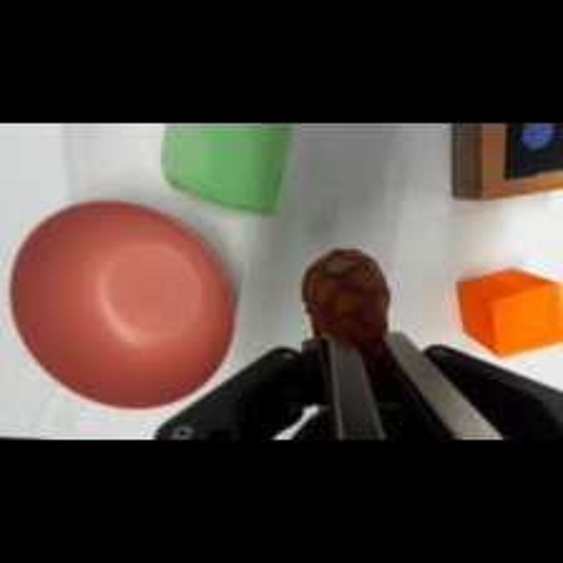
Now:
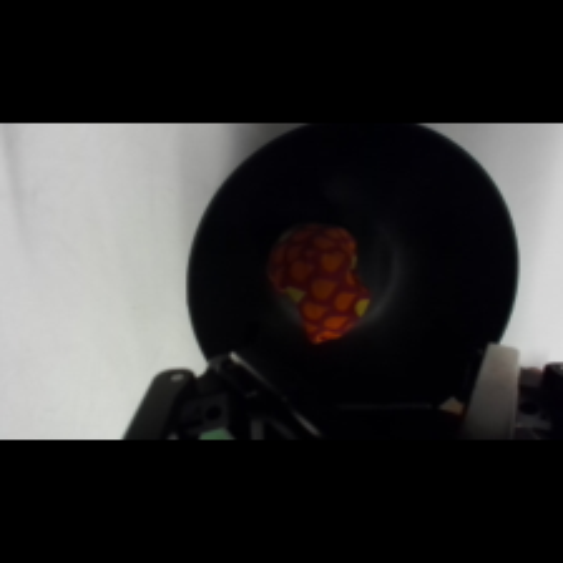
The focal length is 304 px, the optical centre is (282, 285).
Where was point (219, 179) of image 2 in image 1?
out of view
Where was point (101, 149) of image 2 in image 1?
out of view
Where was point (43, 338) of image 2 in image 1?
out of view
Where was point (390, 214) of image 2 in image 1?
out of view
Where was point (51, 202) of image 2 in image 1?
out of view
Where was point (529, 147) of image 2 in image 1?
out of view
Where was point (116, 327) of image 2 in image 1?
out of view
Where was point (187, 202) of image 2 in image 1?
out of view
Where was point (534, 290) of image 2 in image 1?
out of view
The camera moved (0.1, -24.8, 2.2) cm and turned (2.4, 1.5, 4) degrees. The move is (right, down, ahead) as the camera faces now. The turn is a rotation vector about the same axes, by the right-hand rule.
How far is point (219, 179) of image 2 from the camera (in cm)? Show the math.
Same point in image 1: out of view, so can't triangulate
Depth ~ 20.3 cm
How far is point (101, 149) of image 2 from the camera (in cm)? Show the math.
Same point in image 1: out of view, so can't triangulate
Depth ~ 19.5 cm
